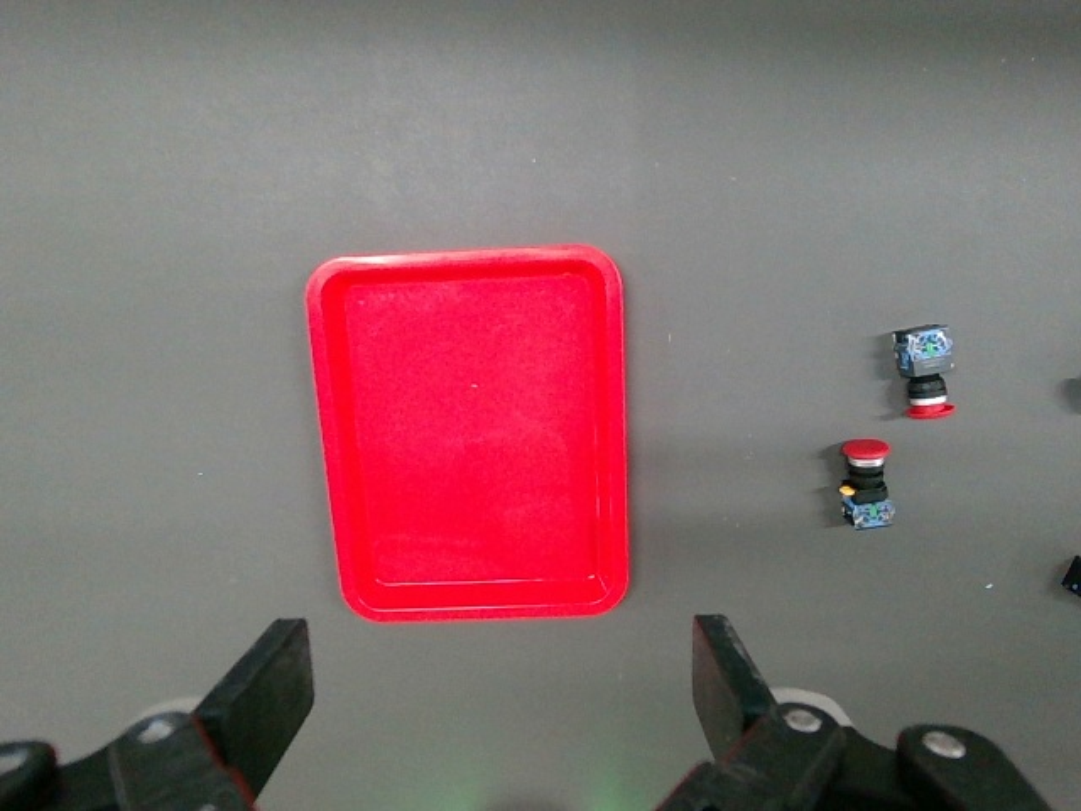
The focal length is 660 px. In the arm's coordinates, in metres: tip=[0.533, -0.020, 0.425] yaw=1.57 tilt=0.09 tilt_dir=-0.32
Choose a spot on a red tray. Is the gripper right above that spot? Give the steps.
Red tray: pixel (470, 364)
Going straight down, the gripper lands at: (548, 396)
Error right in the image ~ -0.069 m
Error up in the image ~ 0.031 m
Image right, in the arm's axes = (cos(yaw), sin(yaw)) = (cos(1.57), sin(1.57)) = (0.001, 1.000)
Image up, in the arm's axes = (-sin(yaw), cos(yaw)) = (-1.000, 0.001)
Move = error right * image right + error up * image up = -0.069 * (0.001, 1.000) + 0.031 * (-1.000, 0.001) = (-0.031, -0.069) m
Target = tip + move = (0.533, -0.020) + (-0.031, -0.069) = (0.502, -0.089) m
Distance to move = sqrt((-0.031)**2 + (-0.069)**2) = 0.076 m
Lined up (within 0.02 m)? 0.076 >= 0.02, so no
